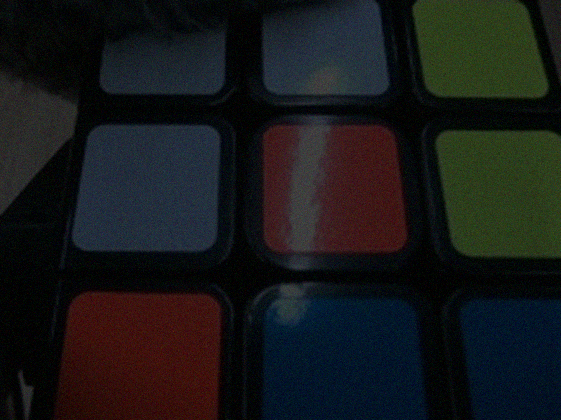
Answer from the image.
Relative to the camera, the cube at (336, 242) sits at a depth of 7.0 cm.
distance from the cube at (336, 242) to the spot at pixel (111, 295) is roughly 2.8 cm
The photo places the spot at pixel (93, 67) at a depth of 8.0 cm.
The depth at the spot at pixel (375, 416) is 6.2 cm.
